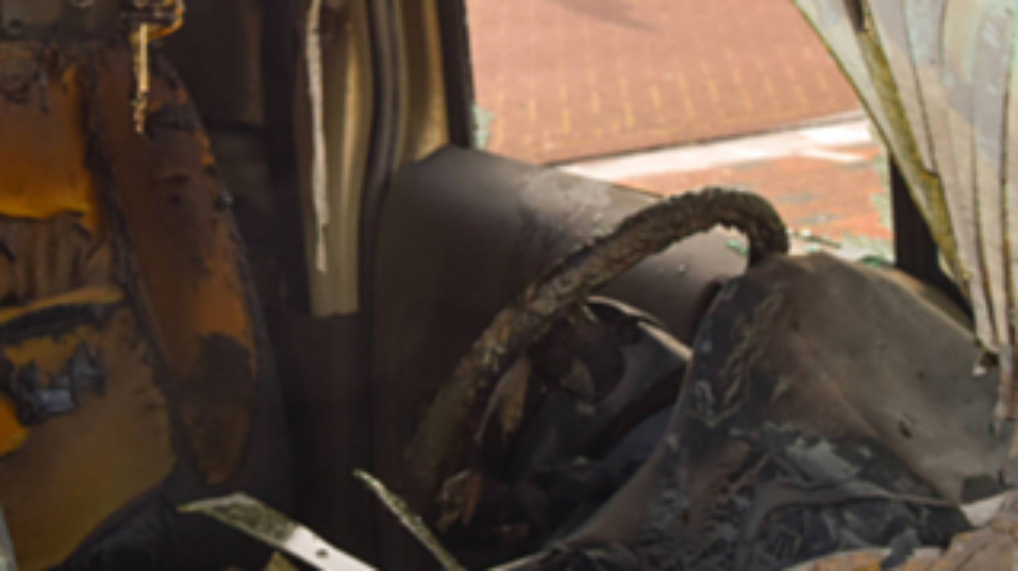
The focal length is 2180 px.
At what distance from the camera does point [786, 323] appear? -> Estimated at 163.0 cm.
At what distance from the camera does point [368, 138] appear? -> Estimated at 216.7 cm.
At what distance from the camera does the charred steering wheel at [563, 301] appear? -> Estimated at 165.9 cm.
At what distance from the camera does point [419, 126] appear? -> Estimated at 219.7 cm.
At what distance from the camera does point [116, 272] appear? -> Estimated at 204.0 cm.
